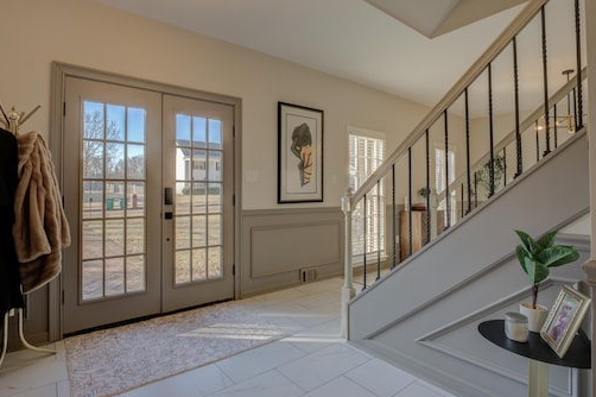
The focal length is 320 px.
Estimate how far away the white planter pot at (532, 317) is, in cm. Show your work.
Edges: (530, 302), (530, 331)
Real size ≈ 12.8 cm
Size in the image = 331 - 302 = 29 px
Distance = focal length × real size / size in the image = 320 × 12.8 / 29 = 141.2 cm
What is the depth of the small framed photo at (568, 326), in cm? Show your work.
Edges: (579, 292), (550, 347)
Real size ≈ 24.5 cm
Size in the image = √((579 - 550)² + (347 - 292)²) = 62 px
Distance = focal length × real size / size in the image = 320 × 24.5 / 62 = 126.5 cm
